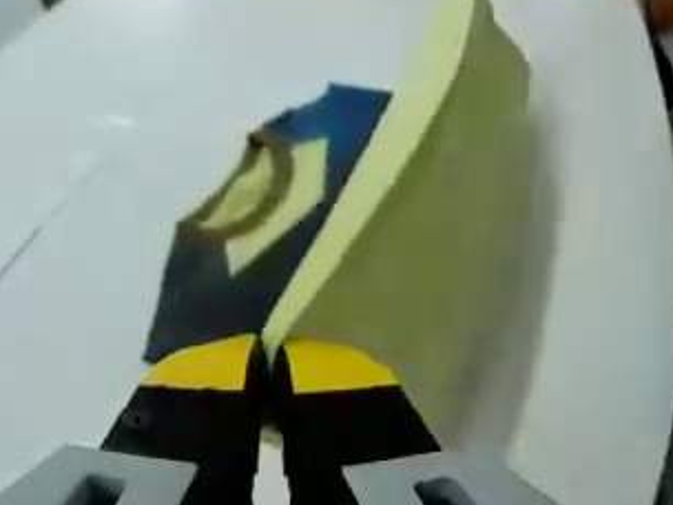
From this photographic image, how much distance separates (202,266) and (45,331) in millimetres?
153

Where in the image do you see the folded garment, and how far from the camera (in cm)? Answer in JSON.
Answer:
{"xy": [242, 229], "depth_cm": 37.8}

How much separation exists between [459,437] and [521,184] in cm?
20.6

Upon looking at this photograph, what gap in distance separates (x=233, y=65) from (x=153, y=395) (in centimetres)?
53.0

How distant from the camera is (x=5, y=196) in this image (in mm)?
457

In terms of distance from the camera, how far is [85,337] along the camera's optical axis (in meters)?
0.338

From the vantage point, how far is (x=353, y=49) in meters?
0.519

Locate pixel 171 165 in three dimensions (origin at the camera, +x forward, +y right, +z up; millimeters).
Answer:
(445, -165, 85)

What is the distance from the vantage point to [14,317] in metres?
0.354

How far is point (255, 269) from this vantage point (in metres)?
0.353

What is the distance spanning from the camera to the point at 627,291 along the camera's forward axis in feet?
0.960

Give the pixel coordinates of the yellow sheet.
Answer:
(412, 184)

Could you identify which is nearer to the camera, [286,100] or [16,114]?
[286,100]

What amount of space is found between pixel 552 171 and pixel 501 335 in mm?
155

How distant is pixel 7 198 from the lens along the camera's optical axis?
0.454 metres

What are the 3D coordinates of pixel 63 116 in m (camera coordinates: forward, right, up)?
(0.538, -0.369, 0.171)

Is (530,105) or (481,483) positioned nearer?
(481,483)

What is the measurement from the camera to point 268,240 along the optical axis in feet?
1.209

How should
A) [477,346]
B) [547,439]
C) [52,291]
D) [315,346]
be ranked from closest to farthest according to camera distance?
1. [315,346]
2. [547,439]
3. [477,346]
4. [52,291]
